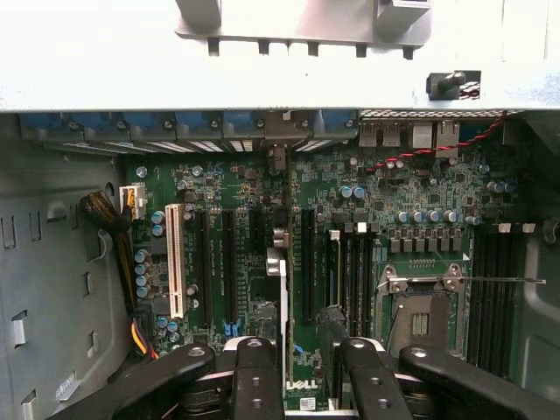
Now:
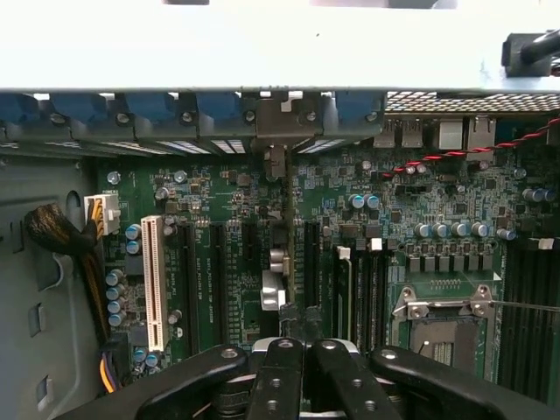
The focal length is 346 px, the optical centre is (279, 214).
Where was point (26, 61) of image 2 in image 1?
[124, 91]
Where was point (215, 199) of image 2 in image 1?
[226, 190]
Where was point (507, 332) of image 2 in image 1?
[474, 305]
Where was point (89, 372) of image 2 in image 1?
[122, 333]
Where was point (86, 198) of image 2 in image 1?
[121, 188]
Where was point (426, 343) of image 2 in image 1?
[405, 313]
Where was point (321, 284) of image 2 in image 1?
[316, 263]
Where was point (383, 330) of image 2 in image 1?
[369, 302]
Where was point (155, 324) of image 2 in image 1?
[176, 295]
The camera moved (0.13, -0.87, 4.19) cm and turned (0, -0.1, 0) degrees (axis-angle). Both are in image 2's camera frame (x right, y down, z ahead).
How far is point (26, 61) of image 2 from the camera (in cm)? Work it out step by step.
Same point in image 1: (124, 91)
Lens distortion: small
With the camera's turn undone = (124, 91) rotated by (0, 0.1, 0) degrees = (125, 91)
Shift in x = 125 - 26 = 99 px
Pixels from centre = 125 - 279 = -154 px
Depth = (focal length * move right - pixels from centre * move ahead) / shift = (346 * 0.13 - (-154) * 4.19) / 99 = (44.98 - (-645.26)) / 99 = 690.24 / 99 = 7.0 cm
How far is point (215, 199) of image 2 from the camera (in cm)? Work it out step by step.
Same point in image 1: (226, 190)
Lens distortion: small
With the camera's turn undone = (226, 190) rotated by (0, 0.1, 0) degrees = (227, 190)
Shift in x = 227 - 215 = 12 px
Pixels from centre = 227 - 279 = -52 px
Depth = (focal length * move right - pixels from centre * move ahead) / shift = (346 * 0.13 - (-52) * 4.19) / 12 = (44.98 - (-217.88)) / 12 = 262.86 / 12 = 21.9 cm
